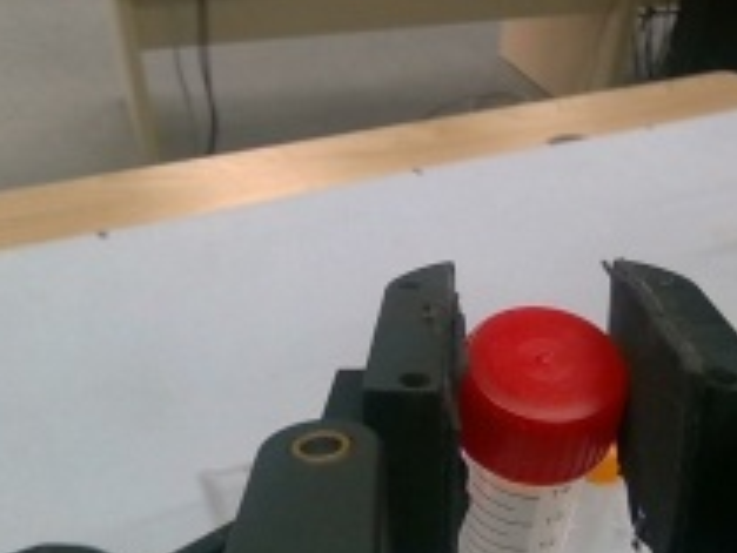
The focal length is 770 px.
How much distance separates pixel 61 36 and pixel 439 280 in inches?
105.58

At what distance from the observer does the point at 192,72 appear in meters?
1.675

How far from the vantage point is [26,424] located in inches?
13.33

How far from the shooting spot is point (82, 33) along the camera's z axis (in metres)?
2.548

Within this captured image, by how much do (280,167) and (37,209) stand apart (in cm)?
15.6

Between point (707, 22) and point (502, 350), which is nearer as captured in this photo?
point (502, 350)

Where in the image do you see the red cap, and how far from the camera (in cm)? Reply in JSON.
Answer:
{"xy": [541, 389], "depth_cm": 9.9}

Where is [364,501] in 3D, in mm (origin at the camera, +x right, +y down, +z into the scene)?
(0, 19, 65)

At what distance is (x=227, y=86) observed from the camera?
2218 mm

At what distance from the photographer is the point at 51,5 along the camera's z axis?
2734mm

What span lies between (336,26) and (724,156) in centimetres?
121.7

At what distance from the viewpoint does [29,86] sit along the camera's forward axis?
7.292ft

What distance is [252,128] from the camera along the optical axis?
201.8 cm

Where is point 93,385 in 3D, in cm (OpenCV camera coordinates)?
(-12.2, 5.0, 35.6)

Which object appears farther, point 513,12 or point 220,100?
point 220,100

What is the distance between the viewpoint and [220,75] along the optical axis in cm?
227.5

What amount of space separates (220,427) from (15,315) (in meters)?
0.131

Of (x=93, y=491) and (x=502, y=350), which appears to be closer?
(x=502, y=350)
